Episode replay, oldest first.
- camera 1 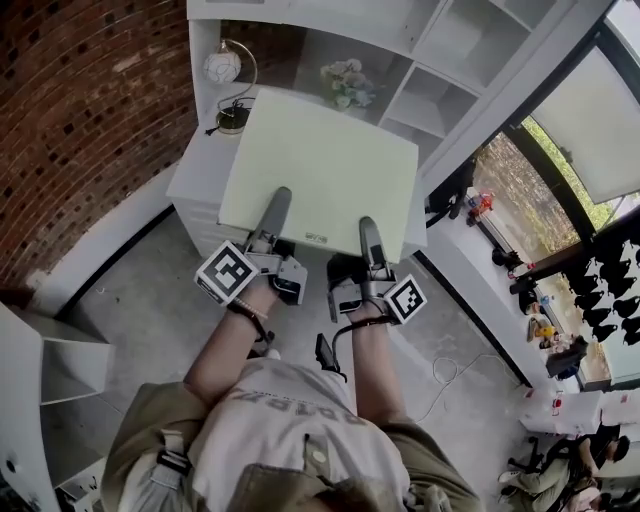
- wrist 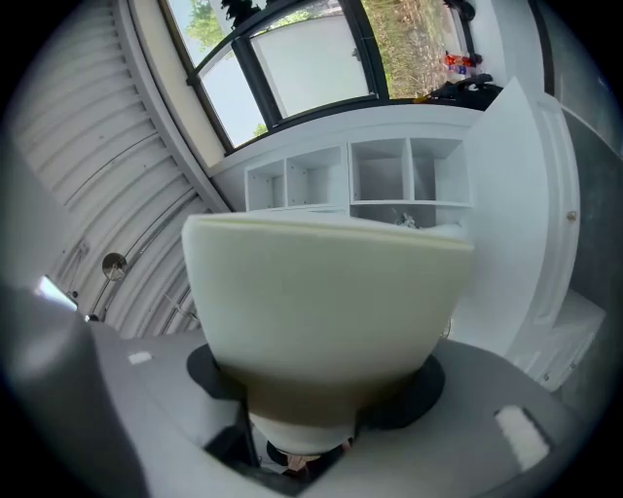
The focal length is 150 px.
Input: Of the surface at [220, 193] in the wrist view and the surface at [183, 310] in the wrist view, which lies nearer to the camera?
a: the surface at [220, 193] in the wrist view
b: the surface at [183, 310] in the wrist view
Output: b
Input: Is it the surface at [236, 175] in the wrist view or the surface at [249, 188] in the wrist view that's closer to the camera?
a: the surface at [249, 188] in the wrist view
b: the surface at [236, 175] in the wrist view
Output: a
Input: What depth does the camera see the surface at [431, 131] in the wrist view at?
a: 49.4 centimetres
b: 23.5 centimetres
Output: a
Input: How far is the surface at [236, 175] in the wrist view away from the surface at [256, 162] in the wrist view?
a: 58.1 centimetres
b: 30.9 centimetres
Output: b
